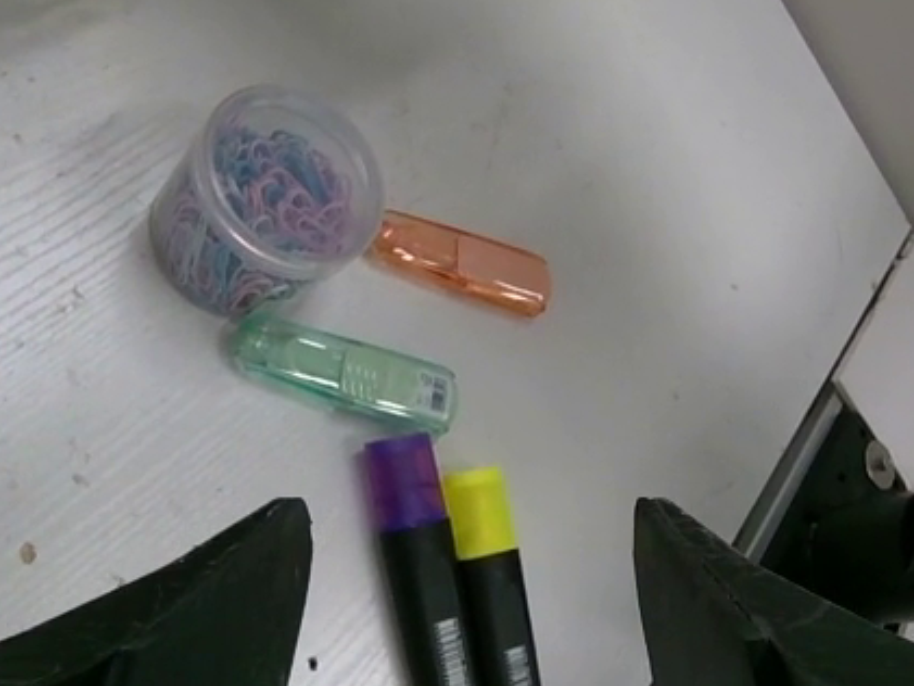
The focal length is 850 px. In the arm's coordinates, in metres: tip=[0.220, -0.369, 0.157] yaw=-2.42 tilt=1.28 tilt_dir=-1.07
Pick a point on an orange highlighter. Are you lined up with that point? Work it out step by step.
Orange highlighter: pixel (500, 274)
Spot straight below the gripper: (201, 595)
Offset right in the image ≈ 0.103 m
Offset up in the image ≈ 0.135 m
Image right, in the arm's axes = (cos(yaw), sin(yaw)) = (cos(-2.42), sin(-2.42)) = (-0.751, -0.661)
Image up, in the arm's axes = (-sin(yaw), cos(yaw)) = (0.661, -0.751)
Move = offset right * image right + offset up * image up = 0.103 * (-0.751, -0.661) + 0.135 * (0.661, -0.751) = (0.012, -0.169) m
New position = tip + move = (0.220, -0.369) + (0.012, -0.169) = (0.232, -0.538) m
Length of the move = sqrt(0.012^2 + (-0.169)^2) = 0.169 m
Lined up (within 0.02 m)? 0.169 >= 0.02, so no
